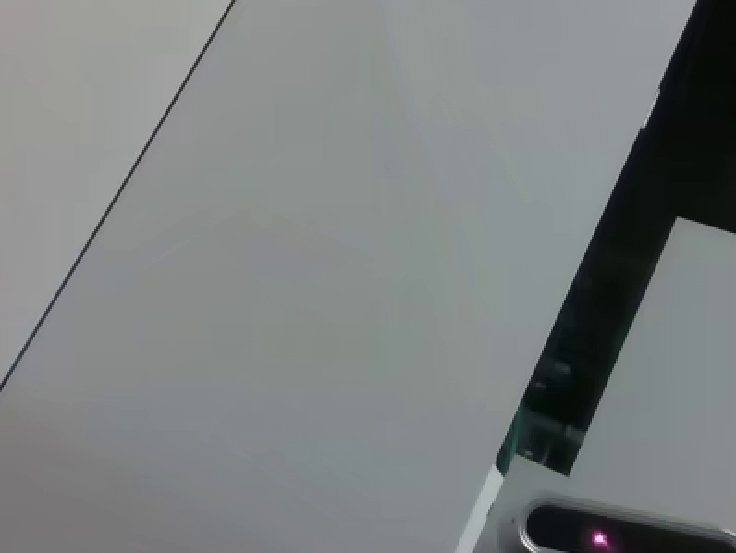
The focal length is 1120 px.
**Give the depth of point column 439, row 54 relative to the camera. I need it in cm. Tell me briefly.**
The distance from the camera to point column 439, row 54 is 102.1 cm.

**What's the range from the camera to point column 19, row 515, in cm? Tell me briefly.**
From the lens, point column 19, row 515 is about 85.2 cm away.

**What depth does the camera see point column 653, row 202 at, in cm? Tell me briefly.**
From the lens, point column 653, row 202 is about 342.6 cm away.

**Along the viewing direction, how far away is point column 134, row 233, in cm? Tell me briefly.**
The z-distance from the camera to point column 134, row 233 is 94.0 cm.

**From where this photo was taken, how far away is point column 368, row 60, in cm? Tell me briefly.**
The distance from the camera to point column 368, row 60 is 101.5 cm.

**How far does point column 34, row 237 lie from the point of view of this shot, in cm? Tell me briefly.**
Point column 34, row 237 has a depth from the camera of 86.3 cm.

